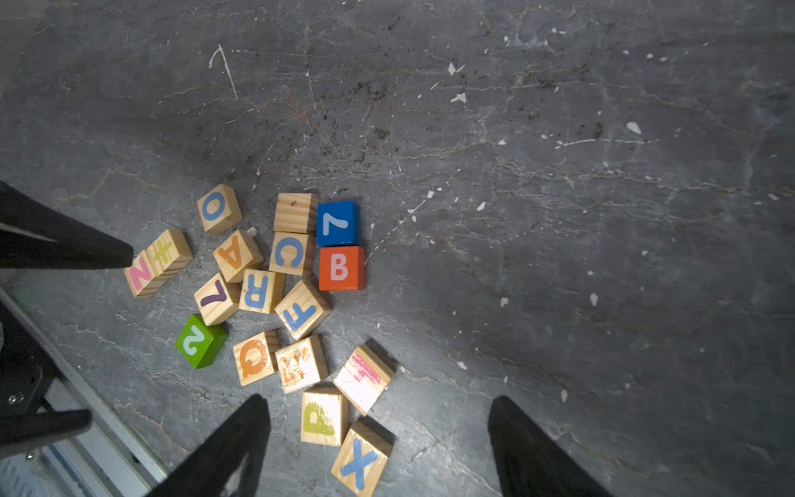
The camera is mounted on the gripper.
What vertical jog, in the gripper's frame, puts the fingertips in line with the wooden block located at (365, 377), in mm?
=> The up/down move of the end effector in its own frame that lines it up with the wooden block located at (365, 377) is 65 mm down.
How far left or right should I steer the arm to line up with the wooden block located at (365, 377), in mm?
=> For the fingers to line up with the wooden block located at (365, 377), the hand should shift 13 mm left.
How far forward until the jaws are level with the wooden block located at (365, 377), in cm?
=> The gripper's remaining advance to be level with the wooden block located at (365, 377) is 6.7 cm.
